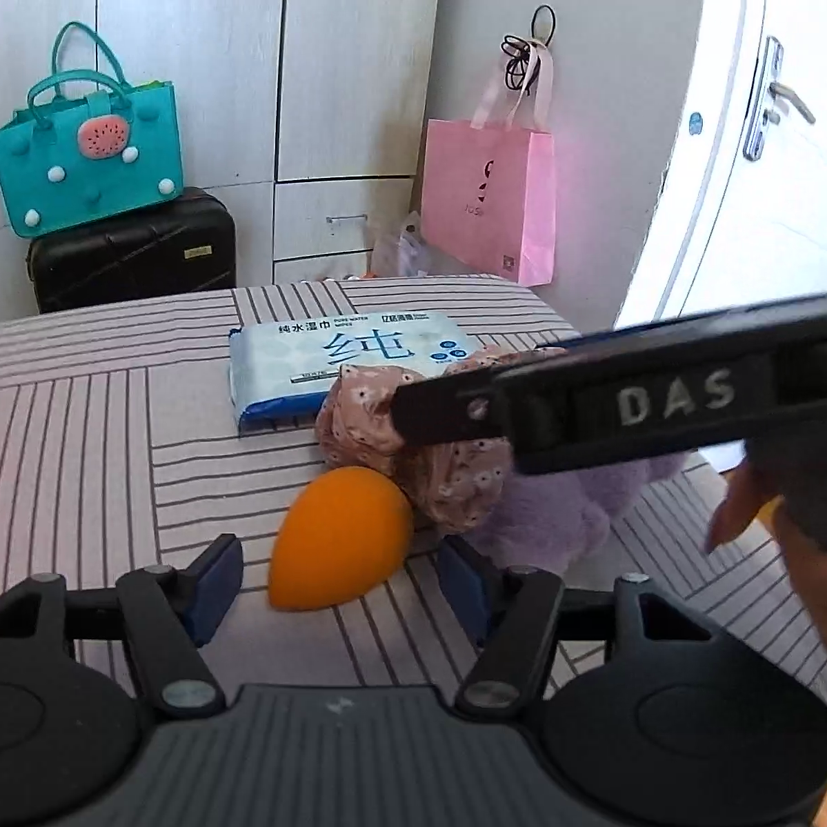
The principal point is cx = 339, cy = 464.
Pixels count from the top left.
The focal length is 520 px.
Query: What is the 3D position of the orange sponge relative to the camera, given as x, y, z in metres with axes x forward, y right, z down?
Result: 0.145, 0.003, 0.030
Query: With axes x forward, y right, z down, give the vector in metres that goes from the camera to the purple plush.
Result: 0.156, 0.069, 0.031
